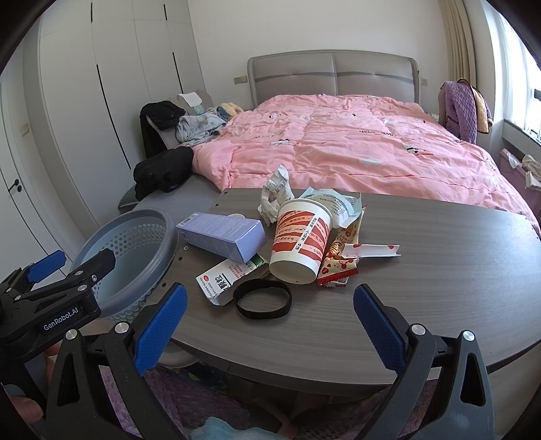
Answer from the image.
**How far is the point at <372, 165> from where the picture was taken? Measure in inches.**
22.3 in

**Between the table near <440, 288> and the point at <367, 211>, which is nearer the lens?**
the table near <440, 288>

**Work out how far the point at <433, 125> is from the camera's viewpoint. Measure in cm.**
102.7 cm

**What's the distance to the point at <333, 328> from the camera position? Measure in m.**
0.187 m

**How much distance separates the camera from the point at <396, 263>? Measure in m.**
0.230 m

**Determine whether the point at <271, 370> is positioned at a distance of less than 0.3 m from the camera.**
yes

